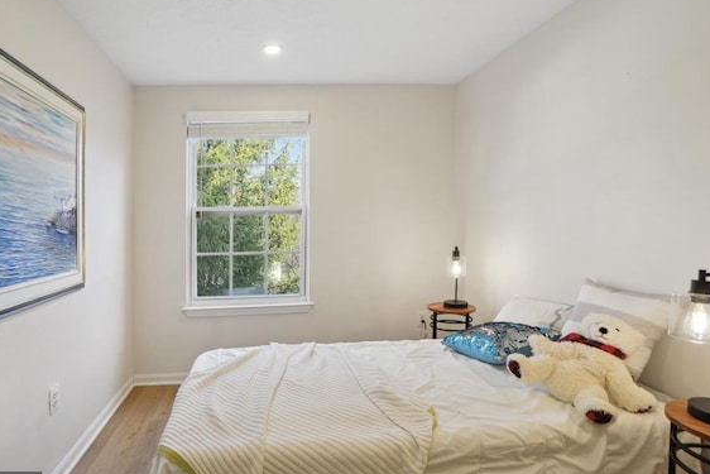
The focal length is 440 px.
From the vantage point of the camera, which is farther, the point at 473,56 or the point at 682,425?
the point at 473,56

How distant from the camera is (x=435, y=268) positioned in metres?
3.86

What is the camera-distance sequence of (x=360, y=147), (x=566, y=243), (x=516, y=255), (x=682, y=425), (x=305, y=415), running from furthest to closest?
(x=360, y=147) > (x=516, y=255) > (x=566, y=243) > (x=305, y=415) > (x=682, y=425)

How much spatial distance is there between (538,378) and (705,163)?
1075mm

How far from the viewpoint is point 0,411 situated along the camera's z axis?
1.80m

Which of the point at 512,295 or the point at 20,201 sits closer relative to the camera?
the point at 20,201

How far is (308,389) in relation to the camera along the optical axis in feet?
6.43

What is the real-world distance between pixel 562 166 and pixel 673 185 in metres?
0.70

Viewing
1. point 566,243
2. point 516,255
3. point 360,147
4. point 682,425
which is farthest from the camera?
point 360,147

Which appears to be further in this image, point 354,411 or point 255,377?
point 255,377

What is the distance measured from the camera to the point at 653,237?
1.94 meters

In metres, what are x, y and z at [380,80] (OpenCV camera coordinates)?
(0.22, -1.30, 3.62)

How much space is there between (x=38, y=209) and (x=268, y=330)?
207cm

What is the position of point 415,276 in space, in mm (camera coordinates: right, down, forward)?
(528, 342, 3845)

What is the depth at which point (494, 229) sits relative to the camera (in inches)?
128

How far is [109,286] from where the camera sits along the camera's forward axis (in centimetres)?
309

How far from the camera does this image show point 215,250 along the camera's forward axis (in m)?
3.81

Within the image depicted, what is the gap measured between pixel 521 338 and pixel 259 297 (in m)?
2.35

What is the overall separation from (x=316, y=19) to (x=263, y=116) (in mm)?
1289

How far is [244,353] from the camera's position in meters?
2.48

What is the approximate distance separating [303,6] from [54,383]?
2362 millimetres

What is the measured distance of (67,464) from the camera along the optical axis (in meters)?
2.39

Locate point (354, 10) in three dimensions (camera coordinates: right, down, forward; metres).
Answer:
(0.00, -1.26, 2.43)
